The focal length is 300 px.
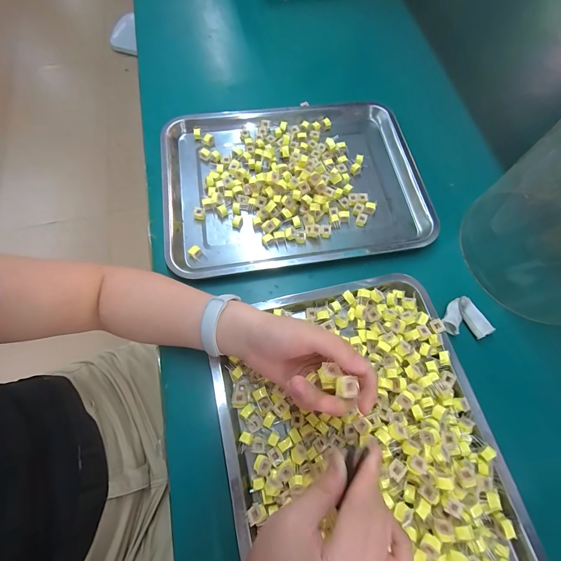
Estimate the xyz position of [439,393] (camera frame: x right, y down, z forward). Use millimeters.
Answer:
(179, 126, 331)

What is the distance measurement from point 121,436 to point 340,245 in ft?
1.403

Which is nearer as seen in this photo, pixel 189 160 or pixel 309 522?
pixel 309 522

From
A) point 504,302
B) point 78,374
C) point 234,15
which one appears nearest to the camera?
point 504,302

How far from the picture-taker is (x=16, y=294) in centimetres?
25.9

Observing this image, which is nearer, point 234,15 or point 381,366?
point 381,366

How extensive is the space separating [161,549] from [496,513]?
444mm

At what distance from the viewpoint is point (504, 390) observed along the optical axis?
47.4cm

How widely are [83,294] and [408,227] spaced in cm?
44.1

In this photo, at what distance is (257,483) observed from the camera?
0.311 metres

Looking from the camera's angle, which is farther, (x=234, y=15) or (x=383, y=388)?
(x=234, y=15)

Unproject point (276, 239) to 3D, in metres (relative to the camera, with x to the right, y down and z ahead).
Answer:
(-0.006, -0.060, 0.428)

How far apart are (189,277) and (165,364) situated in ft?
0.368

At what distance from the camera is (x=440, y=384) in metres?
0.337

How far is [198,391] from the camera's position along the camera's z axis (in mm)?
362

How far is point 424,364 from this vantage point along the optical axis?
359mm

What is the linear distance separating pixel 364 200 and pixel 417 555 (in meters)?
0.418

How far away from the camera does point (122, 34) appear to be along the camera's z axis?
5.341 ft

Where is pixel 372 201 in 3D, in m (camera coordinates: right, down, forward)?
(0.140, -0.120, 0.450)

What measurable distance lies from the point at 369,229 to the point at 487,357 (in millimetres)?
304

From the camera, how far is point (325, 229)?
0.435 m

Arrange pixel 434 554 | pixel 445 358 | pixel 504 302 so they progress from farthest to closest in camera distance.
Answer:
pixel 504 302
pixel 445 358
pixel 434 554

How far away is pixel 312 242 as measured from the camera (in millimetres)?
441
